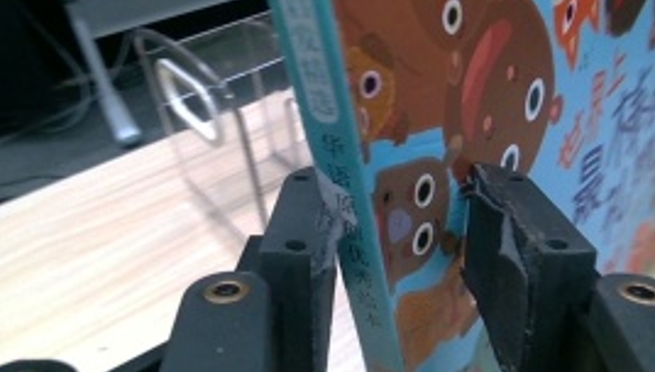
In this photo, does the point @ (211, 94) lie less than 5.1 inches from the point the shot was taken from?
nope

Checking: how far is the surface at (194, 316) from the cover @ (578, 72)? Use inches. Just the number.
4.8

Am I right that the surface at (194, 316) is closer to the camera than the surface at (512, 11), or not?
yep

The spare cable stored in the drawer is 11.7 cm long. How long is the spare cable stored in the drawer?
The spare cable is 11.7 cm long.

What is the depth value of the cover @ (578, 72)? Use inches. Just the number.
5.4

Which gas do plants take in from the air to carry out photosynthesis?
Plants take in carbon dioxide for photosynthesis.

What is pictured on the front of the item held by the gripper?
It shows cartoon animals with big round eyes, mostly brown, on a blue background.

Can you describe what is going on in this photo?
A dark gripper is holding a colourful children's book by its spine edge. Behind it are a light wooden surface and a clear, see-through container, with a darker area and some cables further back.

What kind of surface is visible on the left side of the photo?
It is a light-coloured tabletop with a wood-grain look.

